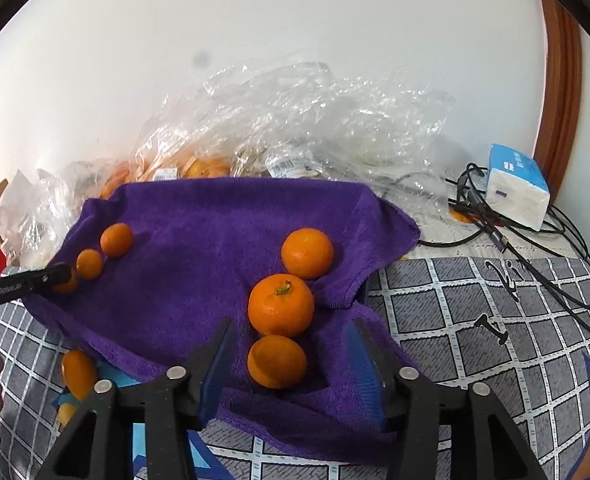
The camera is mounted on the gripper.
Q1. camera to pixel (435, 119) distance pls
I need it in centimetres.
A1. About 26.4 centimetres from the camera.

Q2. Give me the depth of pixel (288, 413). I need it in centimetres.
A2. Pixel (288, 413) sits about 9.5 centimetres away.

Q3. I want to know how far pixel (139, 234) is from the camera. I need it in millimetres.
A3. About 261 millimetres from the camera.

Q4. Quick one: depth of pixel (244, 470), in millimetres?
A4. Its depth is about 97 millimetres.

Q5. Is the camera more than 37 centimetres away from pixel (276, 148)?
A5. nope

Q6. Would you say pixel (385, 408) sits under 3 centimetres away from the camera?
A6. nope

